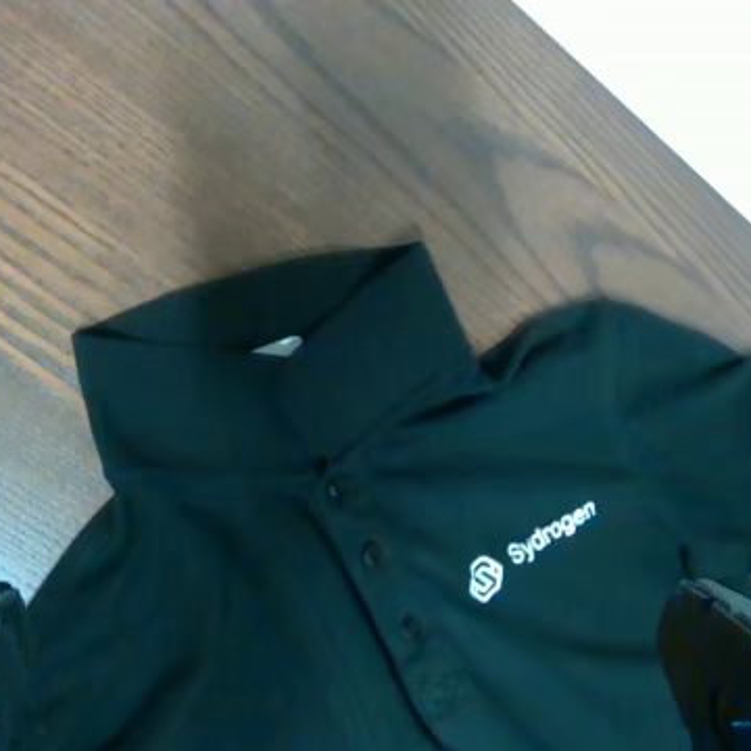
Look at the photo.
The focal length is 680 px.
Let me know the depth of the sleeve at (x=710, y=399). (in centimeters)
43.2
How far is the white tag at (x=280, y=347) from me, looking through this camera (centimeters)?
34.9
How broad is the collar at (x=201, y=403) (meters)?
0.101
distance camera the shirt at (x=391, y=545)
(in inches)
13.9
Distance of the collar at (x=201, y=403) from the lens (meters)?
0.328
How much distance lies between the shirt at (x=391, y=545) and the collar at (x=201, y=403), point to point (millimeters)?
122
